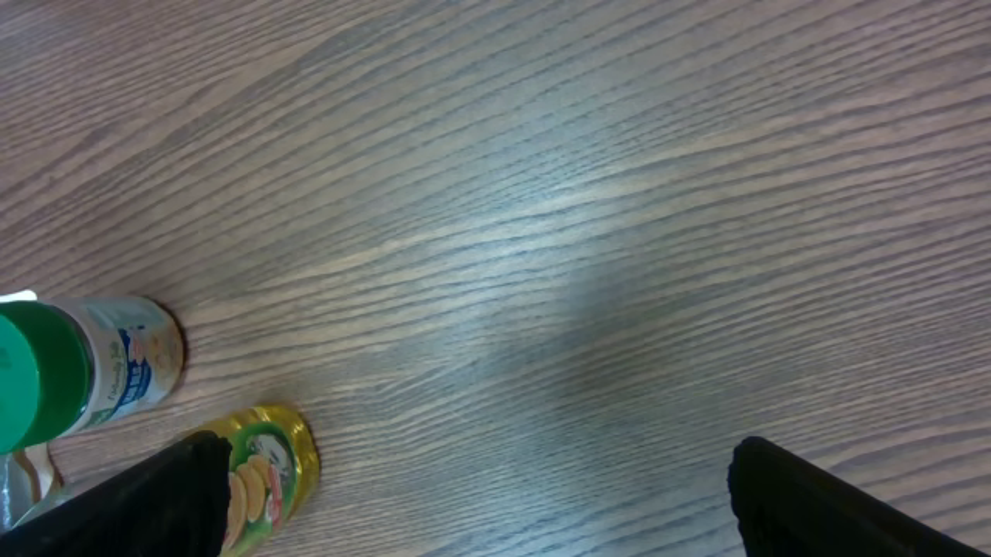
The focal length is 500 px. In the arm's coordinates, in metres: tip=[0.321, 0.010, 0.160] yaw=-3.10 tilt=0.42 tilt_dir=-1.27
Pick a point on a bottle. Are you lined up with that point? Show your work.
Bottle: pixel (90, 348)
Spot straight below the gripper: (529, 336)
Offset right in the picture ~ -0.199 m
Offset up in the picture ~ -0.002 m
Picture right, in the arm's axes = (cos(yaw), sin(yaw)) = (cos(-3.10), sin(-3.10)) = (-0.999, -0.042)
Picture up, in the arm's axes = (-sin(yaw), cos(yaw)) = (0.042, -0.999)
Move = offset right * picture right + offset up * picture up = -0.199 * (-0.999, -0.042) + (-0.002) * (0.042, -0.999) = (0.199, 0.010) m
New position = tip + move = (0.321, 0.010) + (0.199, 0.010) = (0.520, 0.020) m
Length of the move = sqrt(0.199**2 + 0.010**2) = 0.199 m
Lined up (within 0.02 m)? 0.199 >= 0.02, so no
